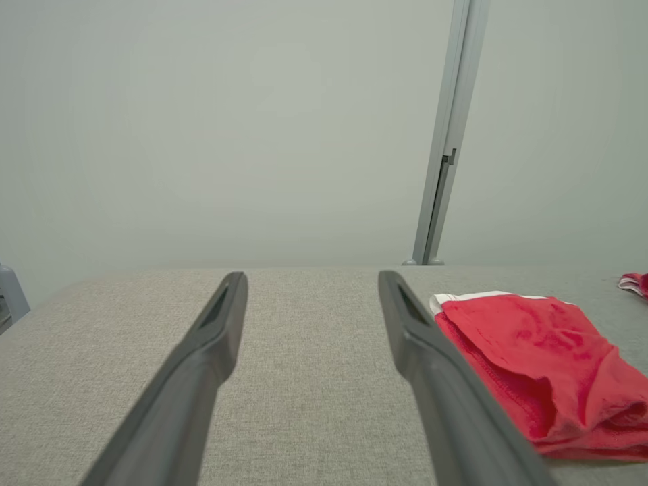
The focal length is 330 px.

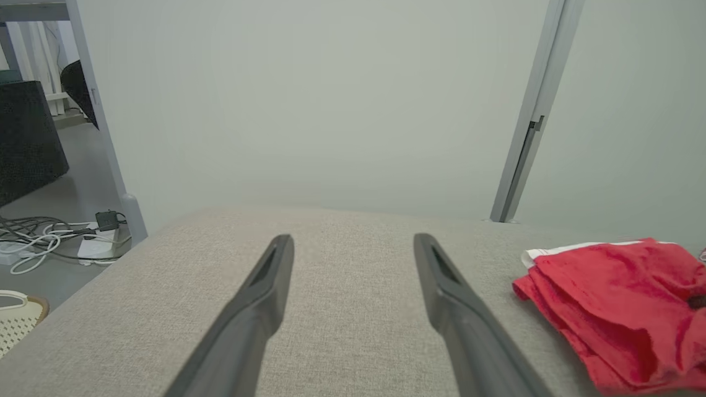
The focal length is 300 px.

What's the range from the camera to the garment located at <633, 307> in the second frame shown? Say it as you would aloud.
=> Twenty-two centimetres
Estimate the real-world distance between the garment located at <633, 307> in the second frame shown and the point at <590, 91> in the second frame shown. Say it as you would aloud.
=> Sixty-five centimetres
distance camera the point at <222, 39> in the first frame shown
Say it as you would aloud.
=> Sixty-two centimetres
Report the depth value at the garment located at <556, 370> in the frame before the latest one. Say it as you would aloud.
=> Twenty-two centimetres
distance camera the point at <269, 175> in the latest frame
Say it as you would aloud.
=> Seventy-nine centimetres
